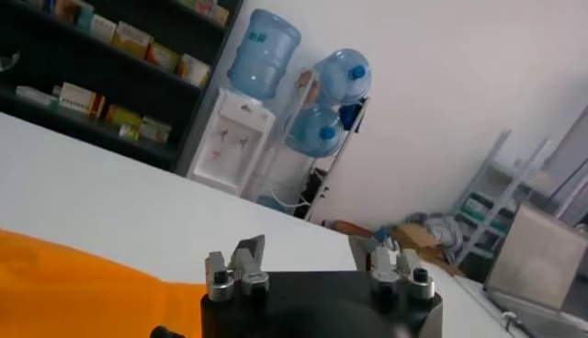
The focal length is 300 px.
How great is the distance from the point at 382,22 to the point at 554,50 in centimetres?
142.2

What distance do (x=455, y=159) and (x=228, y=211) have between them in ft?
7.549

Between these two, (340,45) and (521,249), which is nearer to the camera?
(521,249)

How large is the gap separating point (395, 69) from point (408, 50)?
5.62 inches

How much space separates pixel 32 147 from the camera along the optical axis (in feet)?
1.406

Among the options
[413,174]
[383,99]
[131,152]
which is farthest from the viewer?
[413,174]

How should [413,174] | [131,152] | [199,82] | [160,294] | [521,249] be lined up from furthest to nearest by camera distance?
1. [413,174]
2. [131,152]
3. [199,82]
4. [521,249]
5. [160,294]

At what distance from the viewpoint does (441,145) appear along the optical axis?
2.290 meters

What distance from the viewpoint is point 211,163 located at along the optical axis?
5.058 feet

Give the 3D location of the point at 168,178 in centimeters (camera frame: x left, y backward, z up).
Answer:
(22.9, -53.8, -1.2)

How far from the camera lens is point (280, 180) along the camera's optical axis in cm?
207.2

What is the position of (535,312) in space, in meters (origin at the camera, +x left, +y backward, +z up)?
(-0.604, -0.757, -0.357)

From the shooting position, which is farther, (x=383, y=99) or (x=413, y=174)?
(x=413, y=174)

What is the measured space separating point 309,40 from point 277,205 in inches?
39.71

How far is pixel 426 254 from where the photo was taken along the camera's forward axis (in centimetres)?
217.6

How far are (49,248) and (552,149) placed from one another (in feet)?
10.847

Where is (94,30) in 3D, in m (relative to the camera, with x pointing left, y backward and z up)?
(0.965, -1.423, 0.671)

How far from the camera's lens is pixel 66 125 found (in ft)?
5.253

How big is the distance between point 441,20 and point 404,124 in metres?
0.693

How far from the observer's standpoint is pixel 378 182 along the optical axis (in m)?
2.277

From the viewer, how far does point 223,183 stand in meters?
1.578

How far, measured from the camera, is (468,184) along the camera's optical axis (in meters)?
2.496

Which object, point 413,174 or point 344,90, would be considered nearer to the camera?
point 344,90
